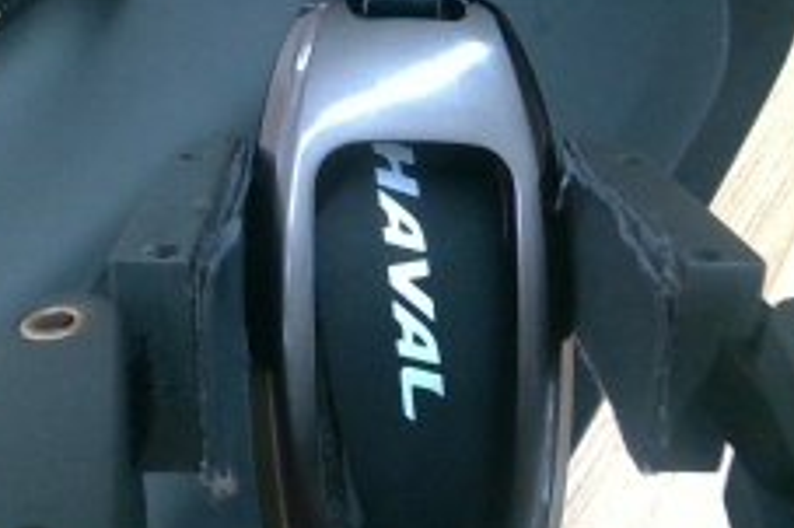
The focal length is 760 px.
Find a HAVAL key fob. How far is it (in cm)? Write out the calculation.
Pixel: (410, 358)
Endpoints: (250, 297), (547, 297)
Apparent size = 547 - 250 = 297 px
Actual size ≈ 3.6 cm
Distance = focal length * actual size / apparent size = 760 * 3.6 / 297 = 9.2 cm
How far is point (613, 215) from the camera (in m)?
0.084
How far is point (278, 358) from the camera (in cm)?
8.8
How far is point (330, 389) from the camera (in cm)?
8.9
